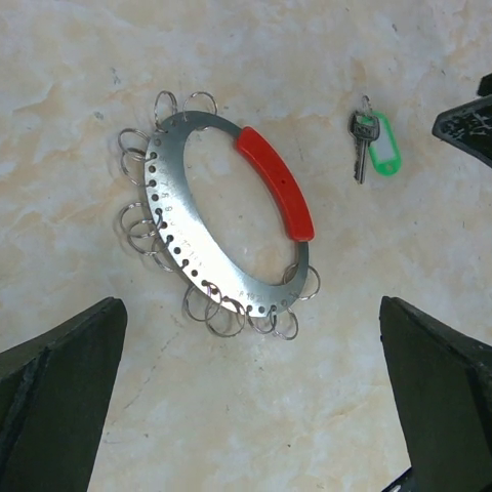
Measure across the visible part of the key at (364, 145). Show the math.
Physical span ≈ 4.9 cm
Edges: (364, 112), (364, 178)
Span in the image = 178 - 112 = 66 px
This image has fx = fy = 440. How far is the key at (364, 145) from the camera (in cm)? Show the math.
Depth = focal length × physical span / span in the image = 440 × 4.9 / 66 = 32.7 cm
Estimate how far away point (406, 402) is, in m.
0.122
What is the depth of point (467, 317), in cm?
35.0
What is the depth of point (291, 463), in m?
0.276
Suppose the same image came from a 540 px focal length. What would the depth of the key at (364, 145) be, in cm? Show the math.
Depth = focal length × physical span / span in the image = 540 × 4.9 / 66 = 40.1 cm
